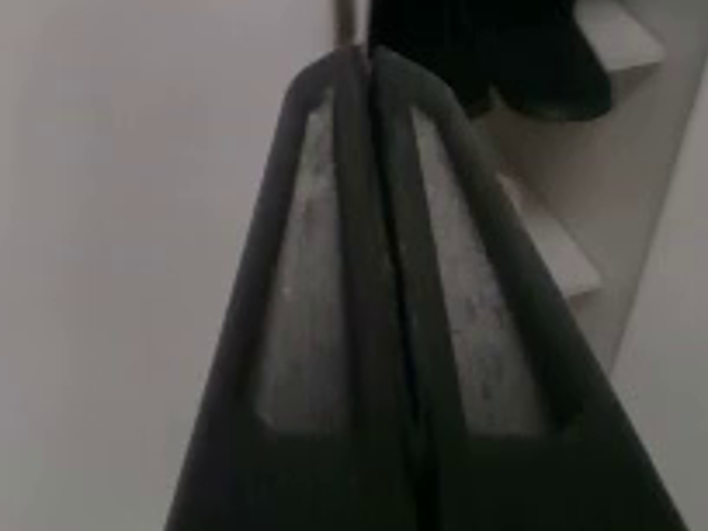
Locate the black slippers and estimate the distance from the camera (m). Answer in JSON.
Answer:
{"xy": [504, 19], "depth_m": 0.652}

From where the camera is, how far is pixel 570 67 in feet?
2.05

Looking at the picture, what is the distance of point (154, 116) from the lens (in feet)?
1.55

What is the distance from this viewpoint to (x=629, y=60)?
663mm

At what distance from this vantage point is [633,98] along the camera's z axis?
0.70 metres

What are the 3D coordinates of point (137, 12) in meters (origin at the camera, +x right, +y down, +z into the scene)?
(-0.086, -0.099, 0.436)

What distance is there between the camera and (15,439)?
0.57m

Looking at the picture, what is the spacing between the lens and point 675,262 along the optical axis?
69.2 cm

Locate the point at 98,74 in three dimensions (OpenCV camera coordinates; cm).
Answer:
(-10.3, -7.7, 44.9)

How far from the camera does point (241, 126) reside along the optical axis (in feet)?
1.63

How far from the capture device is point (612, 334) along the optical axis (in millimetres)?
778
